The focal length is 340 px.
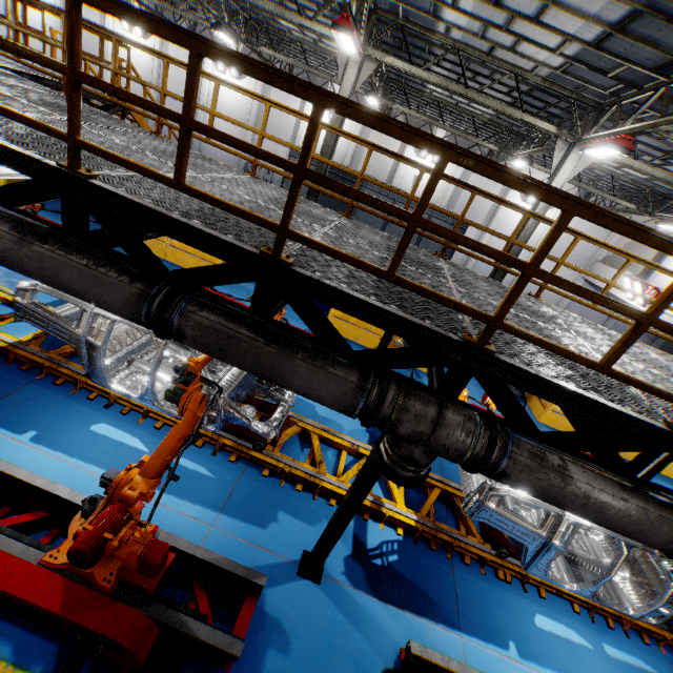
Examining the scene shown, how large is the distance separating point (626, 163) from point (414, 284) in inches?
491

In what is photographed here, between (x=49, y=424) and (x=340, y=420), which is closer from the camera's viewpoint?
(x=49, y=424)

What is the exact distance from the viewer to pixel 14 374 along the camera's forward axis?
5.89m

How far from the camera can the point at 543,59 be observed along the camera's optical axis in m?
9.15

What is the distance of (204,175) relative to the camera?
507cm

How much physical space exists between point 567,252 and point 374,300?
4.99 metres

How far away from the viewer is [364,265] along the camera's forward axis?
9.48 ft

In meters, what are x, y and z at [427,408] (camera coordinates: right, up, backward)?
(0.77, -0.61, -2.86)

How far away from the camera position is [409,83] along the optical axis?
1681 centimetres

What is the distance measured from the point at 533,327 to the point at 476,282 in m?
1.52

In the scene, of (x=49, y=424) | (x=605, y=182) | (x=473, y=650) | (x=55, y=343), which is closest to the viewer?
(x=473, y=650)

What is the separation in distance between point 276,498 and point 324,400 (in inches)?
145

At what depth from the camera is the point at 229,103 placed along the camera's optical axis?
25609 millimetres

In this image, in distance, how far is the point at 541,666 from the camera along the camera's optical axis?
499 centimetres

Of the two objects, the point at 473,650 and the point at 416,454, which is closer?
the point at 416,454

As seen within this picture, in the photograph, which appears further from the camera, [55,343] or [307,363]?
[55,343]

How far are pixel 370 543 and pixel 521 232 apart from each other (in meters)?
11.1

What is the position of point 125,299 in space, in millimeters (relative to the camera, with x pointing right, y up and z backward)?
(-1785, 316, -2850)

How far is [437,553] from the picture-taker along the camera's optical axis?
5.93 metres

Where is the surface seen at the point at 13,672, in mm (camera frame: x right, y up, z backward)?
(-3110, -3231, -3236)

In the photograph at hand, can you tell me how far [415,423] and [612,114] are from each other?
12980 mm

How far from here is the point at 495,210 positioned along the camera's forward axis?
2523cm

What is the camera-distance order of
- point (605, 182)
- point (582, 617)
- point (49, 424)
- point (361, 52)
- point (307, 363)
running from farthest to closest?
point (605, 182) > point (361, 52) > point (582, 617) > point (49, 424) > point (307, 363)
